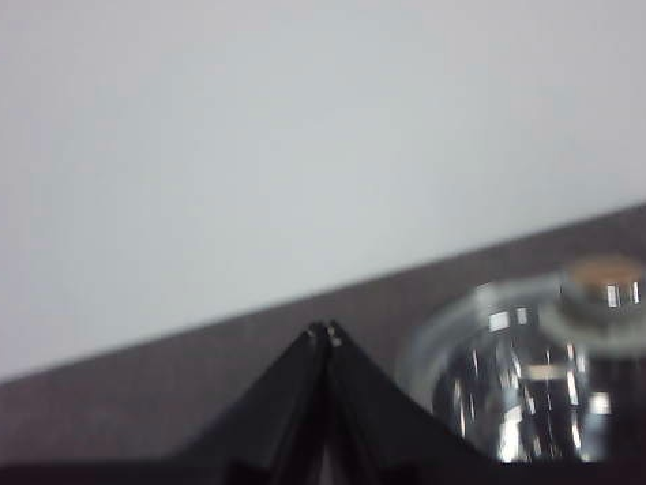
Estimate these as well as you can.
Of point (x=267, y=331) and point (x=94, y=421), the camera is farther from point (x=267, y=331).
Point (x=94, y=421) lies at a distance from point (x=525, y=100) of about 26.4 inches.
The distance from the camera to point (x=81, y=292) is 31.1 inches.
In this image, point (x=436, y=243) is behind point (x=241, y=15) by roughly 6.6 inches.
